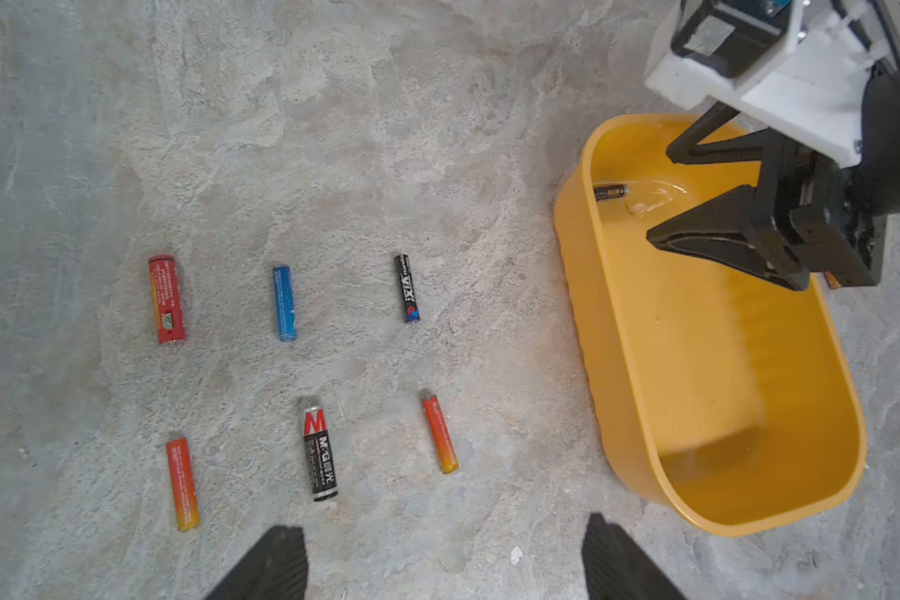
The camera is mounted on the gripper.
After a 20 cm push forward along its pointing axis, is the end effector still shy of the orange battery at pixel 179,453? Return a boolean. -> false
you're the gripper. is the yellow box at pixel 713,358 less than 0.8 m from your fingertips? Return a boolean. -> true
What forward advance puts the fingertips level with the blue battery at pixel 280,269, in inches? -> 7.3 in
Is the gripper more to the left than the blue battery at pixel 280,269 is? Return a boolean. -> false
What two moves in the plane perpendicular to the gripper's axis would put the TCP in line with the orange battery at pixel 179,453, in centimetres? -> 14.0 cm left / 9.8 cm down
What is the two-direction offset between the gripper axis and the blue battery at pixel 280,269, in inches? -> 4.0 in left / 1.4 in down
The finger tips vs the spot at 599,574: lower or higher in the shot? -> higher
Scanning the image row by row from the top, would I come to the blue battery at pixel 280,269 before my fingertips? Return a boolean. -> true
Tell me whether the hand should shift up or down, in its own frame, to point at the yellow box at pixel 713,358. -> down
